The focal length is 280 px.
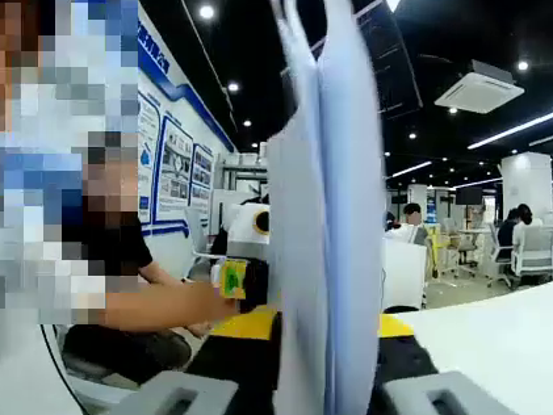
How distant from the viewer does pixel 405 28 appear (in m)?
2.12

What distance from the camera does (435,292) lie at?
3.05 metres

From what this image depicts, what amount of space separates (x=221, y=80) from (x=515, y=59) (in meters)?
3.95

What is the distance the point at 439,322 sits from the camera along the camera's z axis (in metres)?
0.48

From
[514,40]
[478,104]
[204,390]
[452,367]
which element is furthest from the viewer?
[478,104]

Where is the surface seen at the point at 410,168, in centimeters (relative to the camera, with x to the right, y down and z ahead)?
(254.9, -72.0, 480.9)

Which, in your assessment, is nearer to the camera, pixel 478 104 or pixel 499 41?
pixel 499 41

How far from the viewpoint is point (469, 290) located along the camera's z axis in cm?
288.4

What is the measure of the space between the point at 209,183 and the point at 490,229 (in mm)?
4411

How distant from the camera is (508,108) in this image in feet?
9.69

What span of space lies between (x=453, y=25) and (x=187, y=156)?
3416 millimetres

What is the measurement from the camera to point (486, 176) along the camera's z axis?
15.494 ft

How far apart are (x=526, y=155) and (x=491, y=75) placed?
13.112 ft

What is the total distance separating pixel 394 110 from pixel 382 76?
0.11 metres

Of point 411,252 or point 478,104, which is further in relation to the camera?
point 478,104

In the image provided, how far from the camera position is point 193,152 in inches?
139.25

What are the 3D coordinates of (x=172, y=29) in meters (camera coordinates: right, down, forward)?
(-1.166, -1.834, 2.341)

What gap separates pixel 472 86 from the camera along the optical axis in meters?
2.38

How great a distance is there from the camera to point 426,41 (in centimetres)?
223.5

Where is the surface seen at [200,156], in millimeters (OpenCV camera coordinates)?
(-1101, -705, 3817)

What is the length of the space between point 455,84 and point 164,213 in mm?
3585

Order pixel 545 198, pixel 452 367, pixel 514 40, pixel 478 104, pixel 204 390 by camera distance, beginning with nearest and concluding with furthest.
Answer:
pixel 204 390 → pixel 452 367 → pixel 514 40 → pixel 478 104 → pixel 545 198

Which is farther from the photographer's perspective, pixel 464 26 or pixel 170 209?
pixel 170 209
